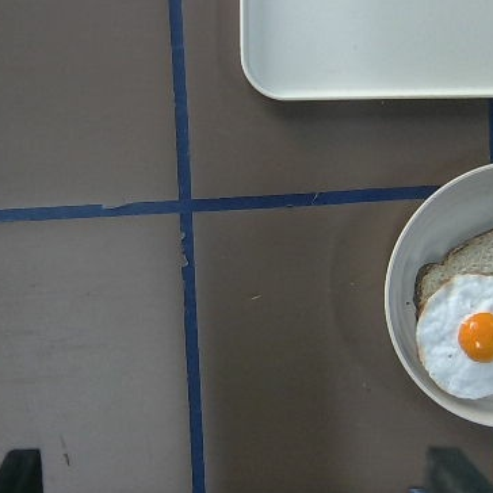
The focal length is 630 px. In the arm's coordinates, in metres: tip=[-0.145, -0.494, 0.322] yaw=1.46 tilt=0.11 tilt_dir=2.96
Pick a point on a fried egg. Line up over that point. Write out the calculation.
Fried egg: at (478, 325)
Going straight down, the gripper lands at: (196, 310)
Gap right in the image ~ 0.204 m
Gap up in the image ~ -0.010 m
Image right, in the arm's axes = (cos(yaw), sin(yaw)) = (cos(1.46), sin(1.46)) = (0.111, 0.994)
Image up, in the arm's axes = (-sin(yaw), cos(yaw)) = (-0.994, 0.111)
Move = gap right * image right + gap up * image up = 0.204 * (0.111, 0.994) + (-0.010) * (-0.994, 0.111) = (0.033, 0.202) m
New position = tip + move = (-0.145, -0.494) + (0.033, 0.202) = (-0.112, -0.292) m
Distance to move = sqrt(0.033**2 + 0.202**2) = 0.205 m
Lined up to begin with (within 0.02 m)? 0.205 >= 0.02, so no
